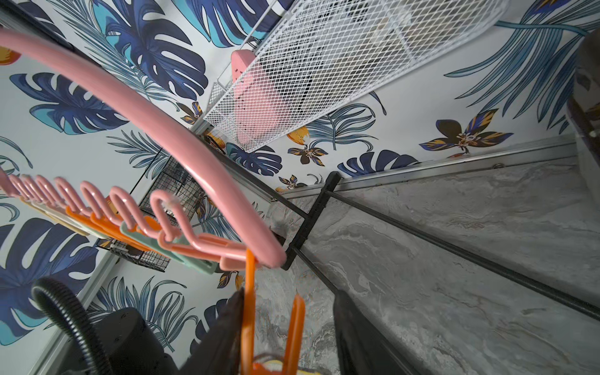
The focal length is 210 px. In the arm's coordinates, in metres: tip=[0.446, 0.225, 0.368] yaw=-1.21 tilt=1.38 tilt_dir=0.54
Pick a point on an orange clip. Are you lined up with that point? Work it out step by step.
Orange clip: pixel (249, 286)
Going straight down, the gripper lands at: (292, 303)
Error right in the image ≈ -0.005 m
Error up in the image ≈ 0.001 m
Image right, in the arm's axes = (cos(yaw), sin(yaw)) = (cos(-1.21), sin(-1.21)) = (0.353, -0.936)
Image up, in the arm's axes = (-sin(yaw), cos(yaw)) = (0.936, 0.353)
Move = error right × image right + error up × image up = -0.005 × (0.353, -0.936) + 0.001 × (0.936, 0.353) = (-0.001, 0.005) m
Target = tip + move = (0.446, 0.225) + (-0.001, 0.005) = (0.445, 0.230) m
Length of the move = √((-0.001)² + 0.005²) = 0.005 m
Lined up (within 0.02 m)? 0.005 < 0.02, so yes
